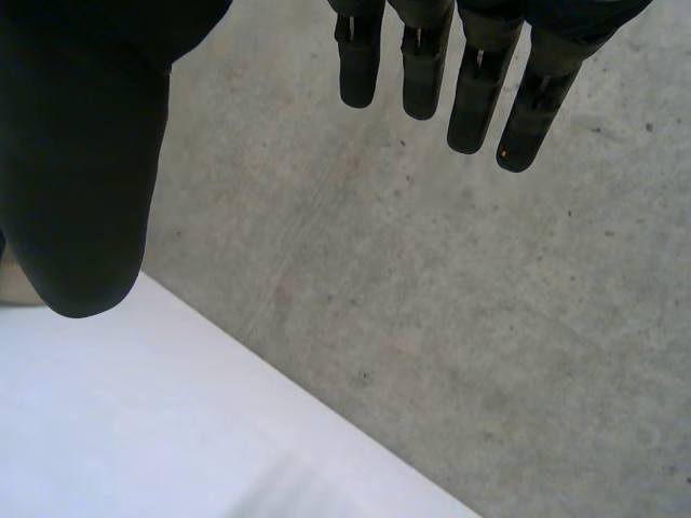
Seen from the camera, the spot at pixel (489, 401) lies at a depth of 0.624 meters.
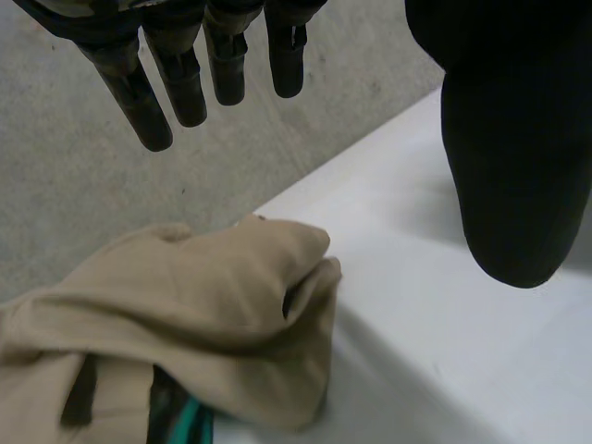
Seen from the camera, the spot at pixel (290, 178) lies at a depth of 0.696 meters.
